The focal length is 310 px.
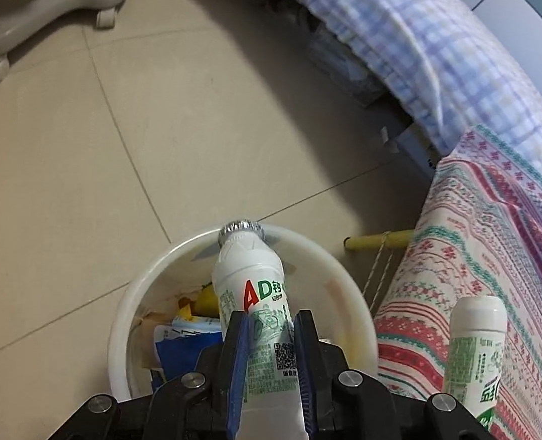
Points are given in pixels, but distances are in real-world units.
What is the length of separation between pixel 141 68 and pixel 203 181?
0.34m

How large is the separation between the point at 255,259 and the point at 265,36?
0.92 m

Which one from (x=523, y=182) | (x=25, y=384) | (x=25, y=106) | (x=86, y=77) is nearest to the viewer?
(x=25, y=384)

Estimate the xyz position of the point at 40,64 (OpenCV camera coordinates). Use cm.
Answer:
(-53.7, -37.7, 50.2)

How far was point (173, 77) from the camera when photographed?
632 millimetres

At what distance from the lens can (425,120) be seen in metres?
0.51

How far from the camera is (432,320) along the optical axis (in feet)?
0.77

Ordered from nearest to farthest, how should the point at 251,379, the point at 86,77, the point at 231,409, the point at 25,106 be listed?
the point at 231,409 → the point at 251,379 → the point at 25,106 → the point at 86,77

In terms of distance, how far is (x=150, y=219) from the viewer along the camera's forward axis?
0.49m

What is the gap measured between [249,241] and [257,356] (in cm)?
5.2

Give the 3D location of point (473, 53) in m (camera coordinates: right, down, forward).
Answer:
(0.365, -0.313, 0.413)

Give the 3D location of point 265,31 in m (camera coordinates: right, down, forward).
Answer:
(-0.018, -0.607, 0.855)

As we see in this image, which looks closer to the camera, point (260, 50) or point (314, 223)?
point (314, 223)

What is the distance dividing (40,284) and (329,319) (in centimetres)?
42.5

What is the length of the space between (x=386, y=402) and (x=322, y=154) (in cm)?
68.8

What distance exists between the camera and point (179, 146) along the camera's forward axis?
0.57 metres

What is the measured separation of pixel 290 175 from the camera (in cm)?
64.8

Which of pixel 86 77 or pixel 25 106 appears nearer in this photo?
pixel 25 106

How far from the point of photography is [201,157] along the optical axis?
57.6 cm

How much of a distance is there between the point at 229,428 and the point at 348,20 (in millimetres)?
683

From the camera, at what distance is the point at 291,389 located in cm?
10.4

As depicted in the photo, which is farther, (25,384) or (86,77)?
(86,77)

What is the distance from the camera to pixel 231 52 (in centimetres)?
74.4
